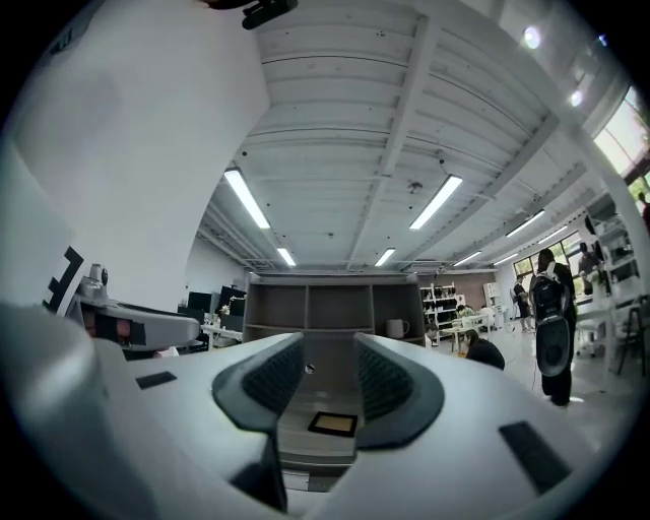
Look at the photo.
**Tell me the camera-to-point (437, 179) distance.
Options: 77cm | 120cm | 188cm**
188cm

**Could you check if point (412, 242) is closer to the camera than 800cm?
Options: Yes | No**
Yes

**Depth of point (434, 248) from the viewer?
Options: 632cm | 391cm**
391cm

